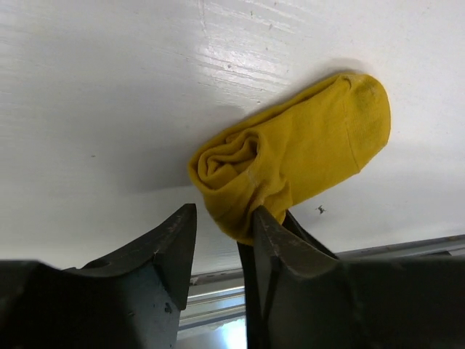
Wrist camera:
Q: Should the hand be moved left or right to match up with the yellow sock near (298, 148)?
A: Right
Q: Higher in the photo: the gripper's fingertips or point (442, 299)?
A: The gripper's fingertips
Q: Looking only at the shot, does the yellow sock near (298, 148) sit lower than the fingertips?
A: No
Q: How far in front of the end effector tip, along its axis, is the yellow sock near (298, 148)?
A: 1.2 in
